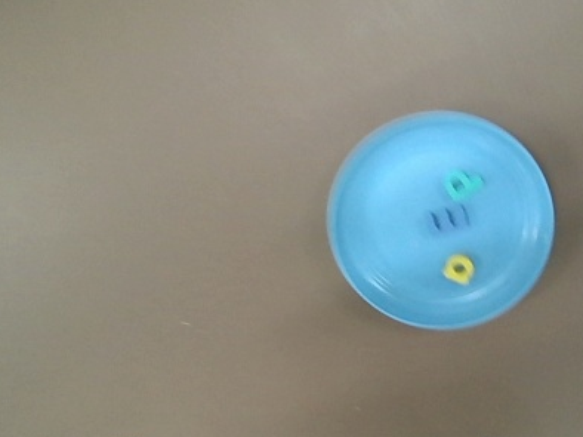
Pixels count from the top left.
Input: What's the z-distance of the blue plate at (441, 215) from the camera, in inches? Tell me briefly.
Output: From the viewpoint of this photo, the blue plate at (441, 215) is 20.5 inches away.
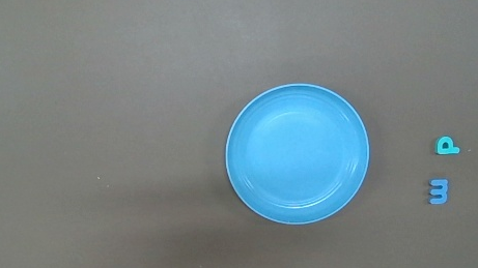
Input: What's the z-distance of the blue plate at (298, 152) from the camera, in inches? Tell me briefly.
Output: From the viewpoint of this photo, the blue plate at (298, 152) is 22.4 inches away.
